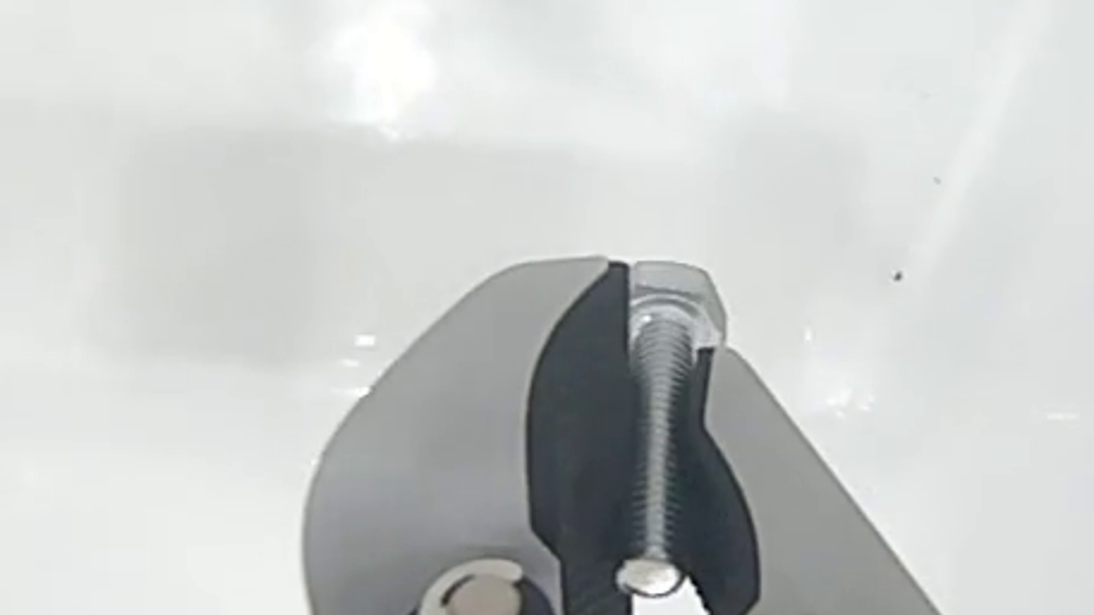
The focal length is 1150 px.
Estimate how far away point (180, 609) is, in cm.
22.8
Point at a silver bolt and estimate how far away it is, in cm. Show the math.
Position in the image: (678, 309)
Edge pixels: (665, 595), (679, 265)
Size in the image = √((679 - 665)² + (595 - 265)²) = 330 px
True size ≈ 3.9 cm
Depth = focal length · true size / size in the image = 1150 · 3.9 / 330 = 13.6 cm
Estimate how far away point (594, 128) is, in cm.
17.0
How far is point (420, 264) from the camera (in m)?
0.181
